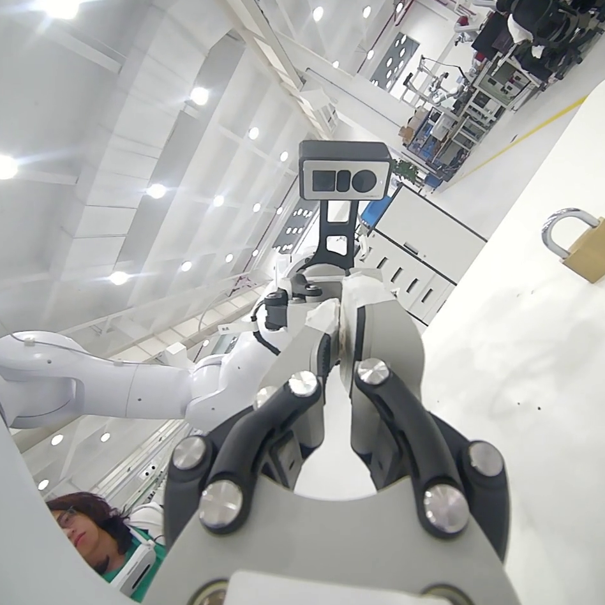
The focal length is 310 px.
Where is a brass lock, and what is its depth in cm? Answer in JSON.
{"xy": [598, 250], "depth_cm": 23.2}
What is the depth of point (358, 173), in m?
0.218
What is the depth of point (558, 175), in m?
0.412
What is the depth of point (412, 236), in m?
2.001
